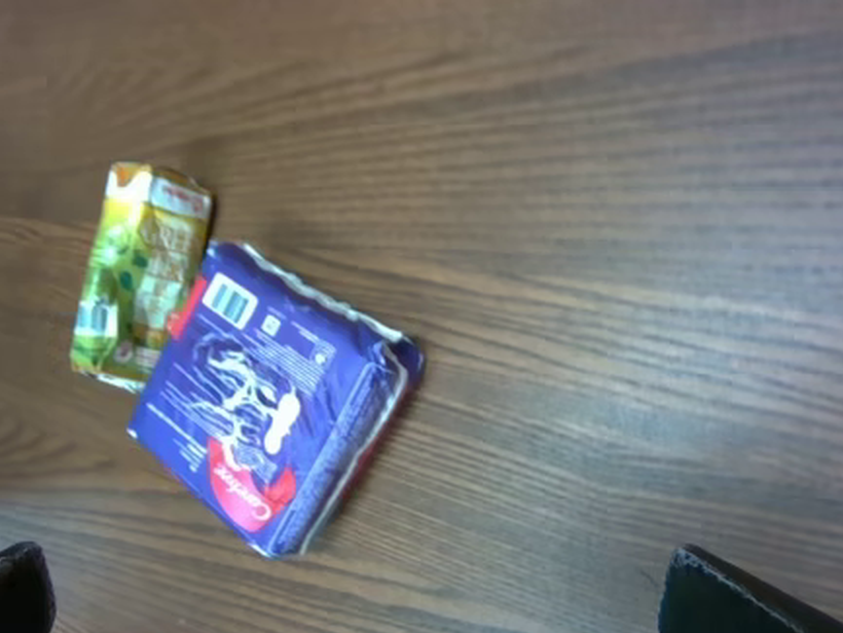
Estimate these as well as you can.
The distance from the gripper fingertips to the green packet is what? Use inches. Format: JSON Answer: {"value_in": 13.1}
